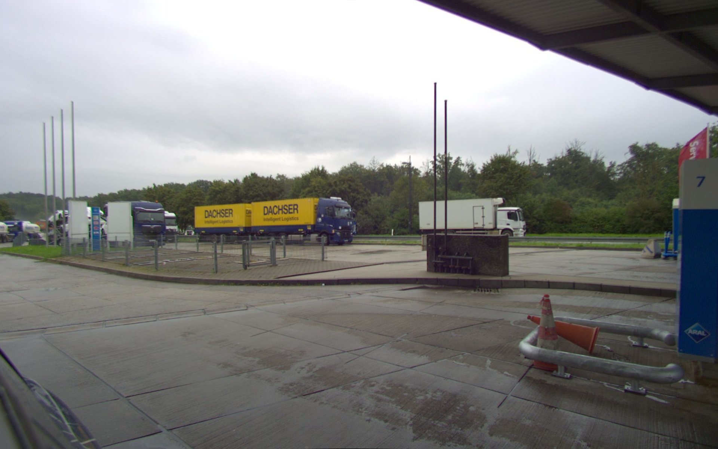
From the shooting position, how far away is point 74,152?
25.3 m

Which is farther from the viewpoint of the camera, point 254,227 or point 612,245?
point 254,227

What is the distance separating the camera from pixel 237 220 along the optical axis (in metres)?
36.9

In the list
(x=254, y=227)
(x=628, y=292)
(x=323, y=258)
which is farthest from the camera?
(x=254, y=227)

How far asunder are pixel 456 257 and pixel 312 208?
74.1 ft

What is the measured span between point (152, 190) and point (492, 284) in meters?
79.8

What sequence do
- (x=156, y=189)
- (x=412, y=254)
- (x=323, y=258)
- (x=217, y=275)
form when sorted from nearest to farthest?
(x=217, y=275) → (x=323, y=258) → (x=412, y=254) → (x=156, y=189)

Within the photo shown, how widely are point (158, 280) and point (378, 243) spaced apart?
24.3 meters

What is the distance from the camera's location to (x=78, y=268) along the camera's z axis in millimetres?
15531

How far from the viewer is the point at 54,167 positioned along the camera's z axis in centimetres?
2837

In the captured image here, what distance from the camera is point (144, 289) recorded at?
9.52 meters

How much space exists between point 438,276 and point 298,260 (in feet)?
21.1

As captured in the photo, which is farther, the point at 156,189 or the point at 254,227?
the point at 156,189

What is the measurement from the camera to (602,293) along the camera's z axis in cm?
777

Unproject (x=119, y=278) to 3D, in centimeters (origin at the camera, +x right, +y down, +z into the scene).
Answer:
(-752, 173, 1198)

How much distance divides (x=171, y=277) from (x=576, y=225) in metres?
41.4

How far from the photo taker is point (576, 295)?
7541mm

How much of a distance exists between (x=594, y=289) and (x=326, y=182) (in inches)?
1928

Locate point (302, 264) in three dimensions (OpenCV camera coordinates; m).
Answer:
(-1.86, 1.45, 13.54)

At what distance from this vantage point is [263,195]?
58.6 m

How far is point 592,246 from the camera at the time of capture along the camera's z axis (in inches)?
881

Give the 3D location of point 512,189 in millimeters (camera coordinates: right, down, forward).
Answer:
(17867, -3715, 41968)

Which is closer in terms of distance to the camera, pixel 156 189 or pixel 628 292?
pixel 628 292
